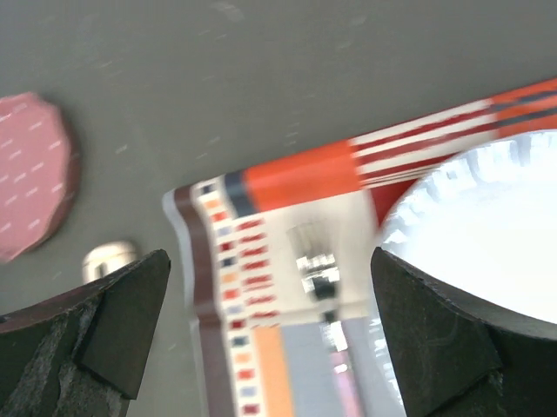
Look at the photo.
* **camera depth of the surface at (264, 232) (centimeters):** 29.5
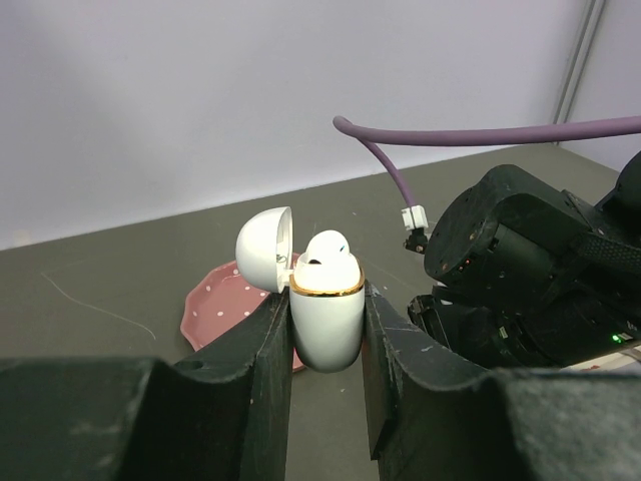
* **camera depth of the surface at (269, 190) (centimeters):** 75.0
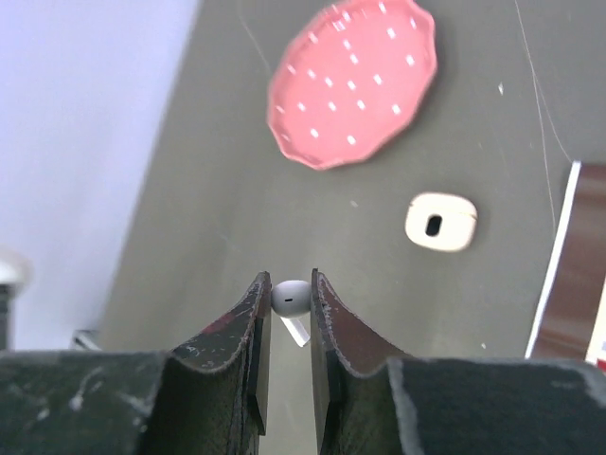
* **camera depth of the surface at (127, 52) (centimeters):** 61.0
